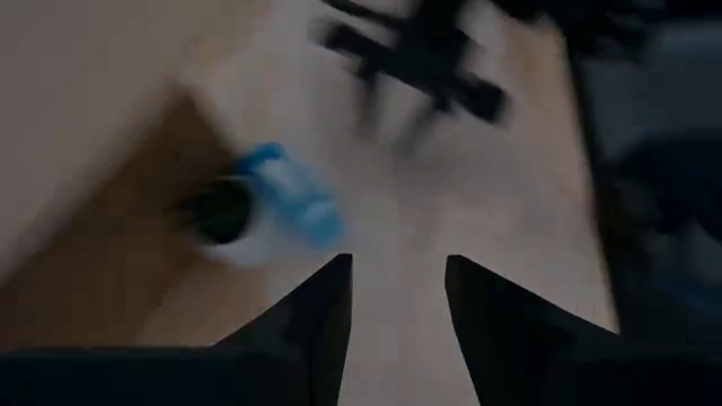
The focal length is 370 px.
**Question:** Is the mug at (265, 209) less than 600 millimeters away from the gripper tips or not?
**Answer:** yes

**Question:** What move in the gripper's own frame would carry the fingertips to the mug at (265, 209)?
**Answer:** 103 millimeters left, 64 millimeters down, 226 millimeters forward

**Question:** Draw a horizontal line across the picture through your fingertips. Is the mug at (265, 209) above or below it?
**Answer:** above

